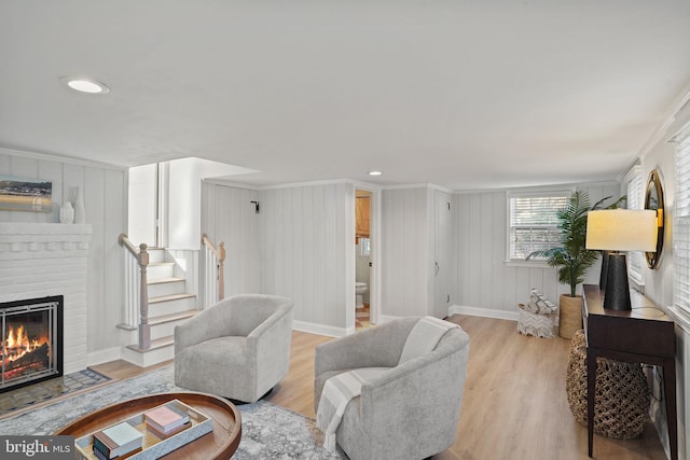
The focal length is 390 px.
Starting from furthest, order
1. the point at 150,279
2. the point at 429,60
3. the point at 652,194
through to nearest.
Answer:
the point at 150,279 → the point at 652,194 → the point at 429,60

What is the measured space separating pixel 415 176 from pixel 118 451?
403 cm

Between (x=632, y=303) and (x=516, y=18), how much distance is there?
2.66 metres

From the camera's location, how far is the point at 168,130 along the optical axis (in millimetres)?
2727

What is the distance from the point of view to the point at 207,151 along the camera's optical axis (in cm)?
337

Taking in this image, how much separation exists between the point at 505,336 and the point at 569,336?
0.79 meters

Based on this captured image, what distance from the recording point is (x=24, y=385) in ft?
11.5

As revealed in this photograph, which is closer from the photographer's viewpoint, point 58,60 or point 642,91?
point 58,60

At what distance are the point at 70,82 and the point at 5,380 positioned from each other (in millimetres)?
3040

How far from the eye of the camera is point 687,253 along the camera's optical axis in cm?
207

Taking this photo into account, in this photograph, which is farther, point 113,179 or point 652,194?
point 113,179

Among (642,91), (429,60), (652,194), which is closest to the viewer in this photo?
(429,60)

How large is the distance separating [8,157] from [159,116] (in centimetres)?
211

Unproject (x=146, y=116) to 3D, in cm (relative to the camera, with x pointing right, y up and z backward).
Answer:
(-124, 70, -242)

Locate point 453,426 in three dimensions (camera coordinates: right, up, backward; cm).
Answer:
(64, -116, -230)

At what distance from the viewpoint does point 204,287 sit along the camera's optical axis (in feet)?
16.4

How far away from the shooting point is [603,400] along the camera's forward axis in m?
2.71

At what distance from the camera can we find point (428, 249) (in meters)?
5.60

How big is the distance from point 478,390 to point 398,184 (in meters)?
3.06

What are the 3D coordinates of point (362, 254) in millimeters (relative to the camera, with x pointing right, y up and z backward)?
(345, -481, -7547)

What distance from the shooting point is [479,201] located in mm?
6512

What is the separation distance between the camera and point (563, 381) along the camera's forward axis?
12.1 feet

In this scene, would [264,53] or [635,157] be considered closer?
[264,53]
